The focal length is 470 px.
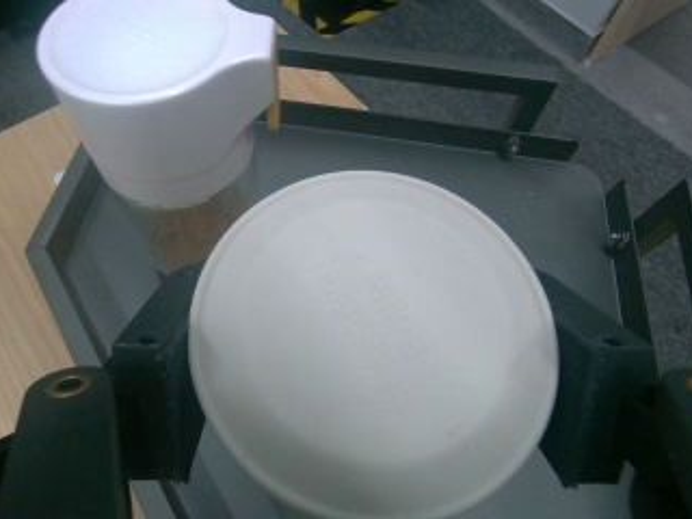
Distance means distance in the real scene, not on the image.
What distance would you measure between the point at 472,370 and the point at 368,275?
0.024 m

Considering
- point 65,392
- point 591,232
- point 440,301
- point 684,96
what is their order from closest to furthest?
point 65,392, point 440,301, point 591,232, point 684,96

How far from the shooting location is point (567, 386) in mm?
82

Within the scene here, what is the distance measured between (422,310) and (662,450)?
0.129 feet

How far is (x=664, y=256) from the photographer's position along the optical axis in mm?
1227

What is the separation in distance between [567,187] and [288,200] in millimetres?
310

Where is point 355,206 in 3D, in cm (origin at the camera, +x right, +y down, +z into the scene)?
(0.2, -1.0, 9.3)

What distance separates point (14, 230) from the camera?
450 millimetres

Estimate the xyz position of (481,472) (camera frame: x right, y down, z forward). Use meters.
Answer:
(0.021, 0.034, 0.075)

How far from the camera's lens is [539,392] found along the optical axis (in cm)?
8.0

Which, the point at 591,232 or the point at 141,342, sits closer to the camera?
the point at 141,342

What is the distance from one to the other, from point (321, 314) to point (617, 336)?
0.049m

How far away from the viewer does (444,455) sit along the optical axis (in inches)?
3.01

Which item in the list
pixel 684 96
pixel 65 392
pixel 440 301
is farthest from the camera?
pixel 684 96

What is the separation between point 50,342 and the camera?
1.302 ft

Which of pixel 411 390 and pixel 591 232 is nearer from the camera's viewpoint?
pixel 411 390

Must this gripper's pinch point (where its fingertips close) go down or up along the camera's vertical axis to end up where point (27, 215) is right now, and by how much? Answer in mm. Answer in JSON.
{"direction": "up", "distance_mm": 52}

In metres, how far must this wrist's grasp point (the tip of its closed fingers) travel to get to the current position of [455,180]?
0.254

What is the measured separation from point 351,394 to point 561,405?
3.7 cm

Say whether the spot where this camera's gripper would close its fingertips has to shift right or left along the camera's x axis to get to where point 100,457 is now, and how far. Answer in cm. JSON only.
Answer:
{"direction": "left", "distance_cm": 3.0}

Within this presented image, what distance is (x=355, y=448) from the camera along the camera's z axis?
0.249 ft

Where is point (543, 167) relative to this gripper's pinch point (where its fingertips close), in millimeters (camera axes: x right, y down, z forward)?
(144, -74, 243)

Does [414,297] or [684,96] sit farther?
[684,96]

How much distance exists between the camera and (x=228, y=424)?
0.075 m

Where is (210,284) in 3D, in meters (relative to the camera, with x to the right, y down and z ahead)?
(-0.025, 0.005, 0.084)

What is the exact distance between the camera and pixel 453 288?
88 mm

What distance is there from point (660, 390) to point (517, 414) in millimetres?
20
